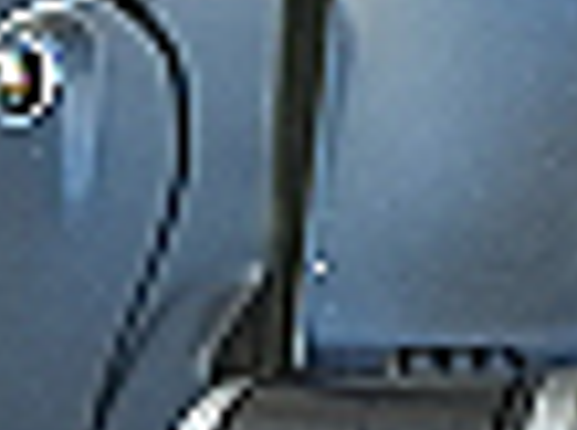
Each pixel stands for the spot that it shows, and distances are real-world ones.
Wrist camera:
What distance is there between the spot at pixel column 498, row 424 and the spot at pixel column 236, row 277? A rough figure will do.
8 inches.

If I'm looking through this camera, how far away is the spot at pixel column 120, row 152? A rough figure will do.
22 inches.

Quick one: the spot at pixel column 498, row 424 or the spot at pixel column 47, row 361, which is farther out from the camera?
The spot at pixel column 47, row 361.

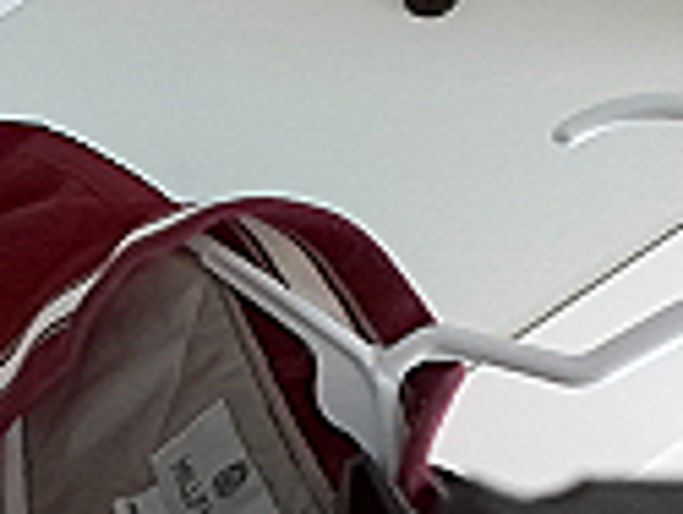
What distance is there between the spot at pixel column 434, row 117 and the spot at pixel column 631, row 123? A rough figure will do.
6 inches.

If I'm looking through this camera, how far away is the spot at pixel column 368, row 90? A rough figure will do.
15 inches.

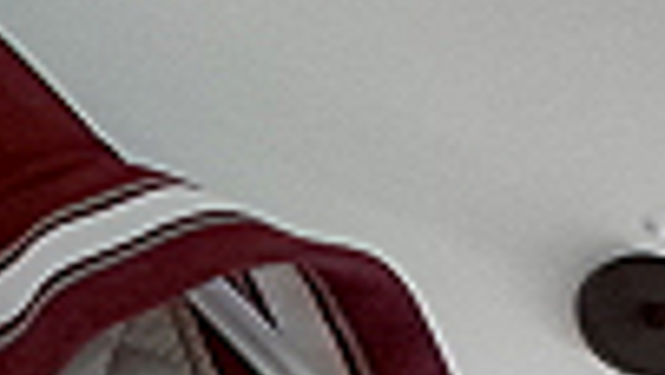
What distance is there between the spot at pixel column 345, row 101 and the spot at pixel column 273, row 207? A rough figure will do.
2 inches.

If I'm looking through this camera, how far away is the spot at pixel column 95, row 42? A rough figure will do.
10 inches.

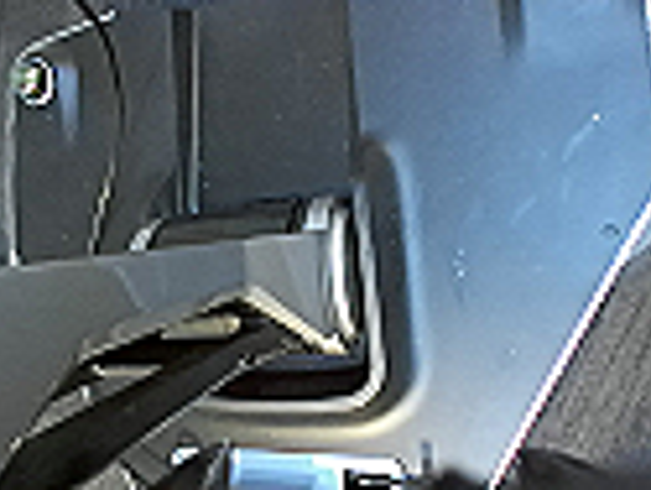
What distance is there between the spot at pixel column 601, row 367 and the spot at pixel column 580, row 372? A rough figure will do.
1 inch.

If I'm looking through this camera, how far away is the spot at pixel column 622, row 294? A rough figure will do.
24 inches.

